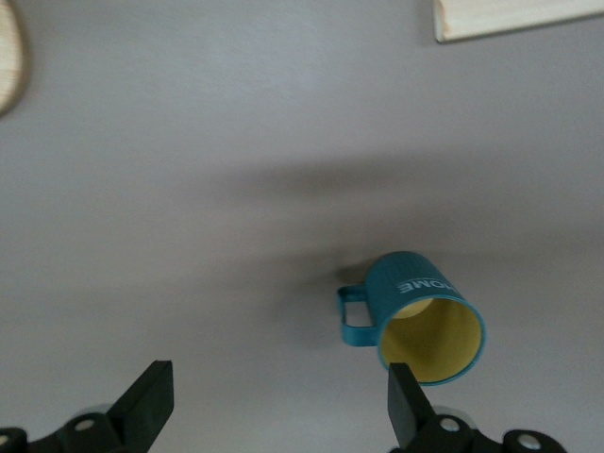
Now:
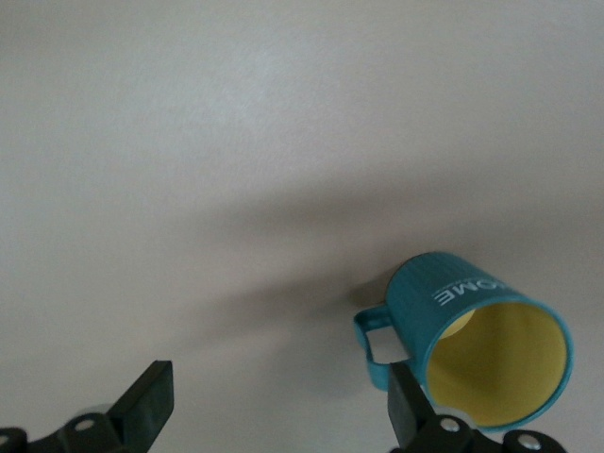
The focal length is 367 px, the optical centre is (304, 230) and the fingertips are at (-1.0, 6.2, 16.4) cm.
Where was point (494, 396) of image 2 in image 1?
[427, 363]
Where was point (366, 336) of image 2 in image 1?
[344, 306]
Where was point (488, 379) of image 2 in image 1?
[426, 350]
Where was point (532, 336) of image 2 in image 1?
[463, 327]
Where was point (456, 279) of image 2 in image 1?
[416, 277]
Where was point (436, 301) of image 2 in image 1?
[398, 289]
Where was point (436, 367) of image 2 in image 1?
[390, 336]
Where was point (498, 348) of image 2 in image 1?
[439, 332]
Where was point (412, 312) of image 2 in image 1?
[381, 294]
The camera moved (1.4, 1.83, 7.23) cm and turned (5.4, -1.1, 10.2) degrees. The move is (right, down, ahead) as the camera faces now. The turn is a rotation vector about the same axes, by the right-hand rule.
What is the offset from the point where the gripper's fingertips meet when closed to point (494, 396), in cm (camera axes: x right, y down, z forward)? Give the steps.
Match in image 1: (427, 363)
Lens distortion: small
Corrected for the turn = (427, 363) rotated by (-5.4, 1.1, -10.2) degrees = (465, 379)
Shift in x = 465 - 494 = -29 px
Pixels from centre = 465 - 304 = 161 px
Depth = (focal length × move right - pixels from centre × move ahead) / shift = (367 × 1.4 - 161 × 7.23) / (-29) = (513.8 - 1164.03) / (-29) = -650.23 / (-29) = 22.4 cm
Right of the camera ≈ 11.8 cm
Down from the camera ≈ 10.2 cm
Offset = (right, down, depth) - fingertips = (11.8, 10.2, 22.4) - (-1.0, 6.2, 16.4) = (12.8, 4.0, 6.0) cm
Would the fingertips close on that exact spot? no
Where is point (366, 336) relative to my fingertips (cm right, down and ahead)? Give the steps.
Match in image 1: (344, 306)
Lens distortion: small
Corrected for the turn = (344, 306) rotated by (-5.4, 1.1, -10.2) degrees = (368, 334)
Shift in x = 368 - 366 = 2 px, too small to triangulate
Estimated depth ≈ 25.9 cm
Right of the camera = (x - centre x) × depth / focal length = (366 - 304) × 25.9 / 367 = 4.4 cm
Down from the camera = (y - centre y) × depth / focal length = (336 - 230) × 25.9 / 367 = 7.5 cm
Offset = (right, down, depth) - fingertips = (4.4, 7.5, 25.9) - (-1.0, 6.2, 16.4) = (5.4, 1.3, 9.5) cm
Would the fingertips close on that exact spot? no
